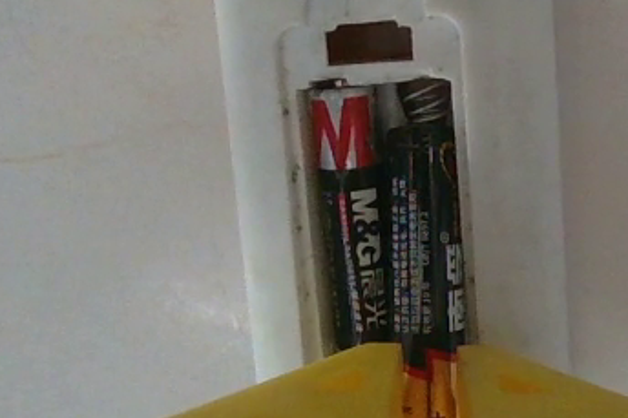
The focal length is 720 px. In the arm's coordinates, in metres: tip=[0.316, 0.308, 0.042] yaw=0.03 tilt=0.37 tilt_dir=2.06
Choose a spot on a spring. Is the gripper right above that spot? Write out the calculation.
Spring: at (424, 103)
Spot straight below the gripper: (438, 356)
Gap right in the picture ≈ -0.002 m
Gap up in the picture ≈ 0.036 m
Picture right, in the arm's axes = (cos(yaw), sin(yaw)) = (cos(0.03), sin(0.03)) = (1.000, 0.030)
Picture up, in the arm's axes = (-sin(yaw), cos(yaw)) = (-0.030, 1.000)
Move = gap right × picture right + gap up × picture up = -0.002 × (1.000, 0.030) + 0.036 × (-0.030, 1.000) = (-0.003, 0.036) m
New position = tip + move = (0.316, 0.308) + (-0.003, 0.036) = (0.313, 0.344) m
Distance to move = √((-0.003)² + 0.036²) = 0.036 m
Lined up (within 0.02 m)? 0.036 ≥ 0.02, so no
